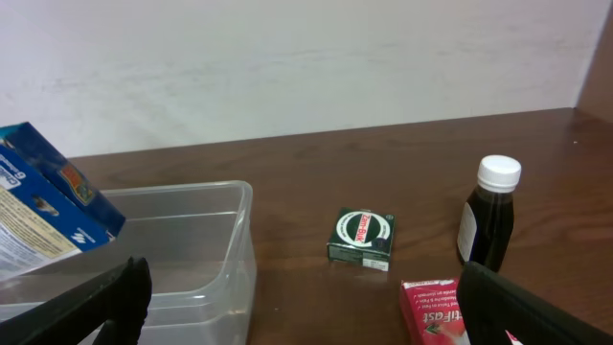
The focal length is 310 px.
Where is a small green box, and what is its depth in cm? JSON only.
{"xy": [362, 234], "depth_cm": 32.1}
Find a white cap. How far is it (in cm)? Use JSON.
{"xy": [499, 172], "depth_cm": 24.7}
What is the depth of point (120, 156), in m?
0.603
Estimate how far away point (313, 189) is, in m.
0.441
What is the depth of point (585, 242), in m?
0.312
